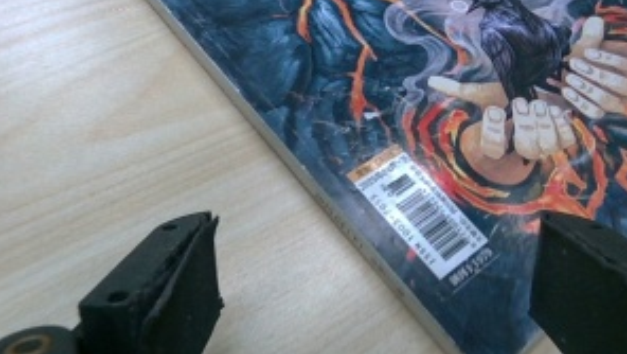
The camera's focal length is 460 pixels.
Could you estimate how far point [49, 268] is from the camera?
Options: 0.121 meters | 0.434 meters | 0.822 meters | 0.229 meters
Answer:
0.121 meters
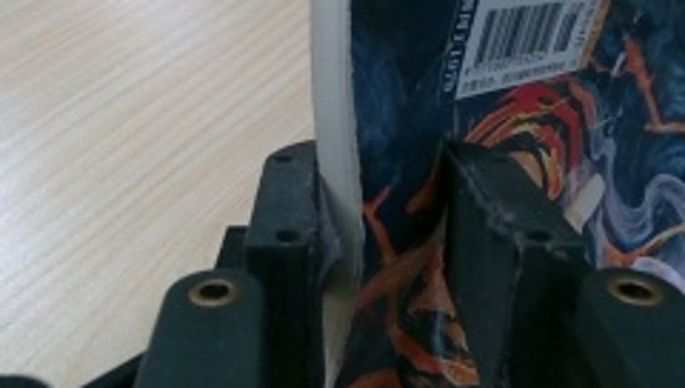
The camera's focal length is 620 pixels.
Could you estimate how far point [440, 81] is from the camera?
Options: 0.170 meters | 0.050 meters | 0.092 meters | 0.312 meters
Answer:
0.092 meters
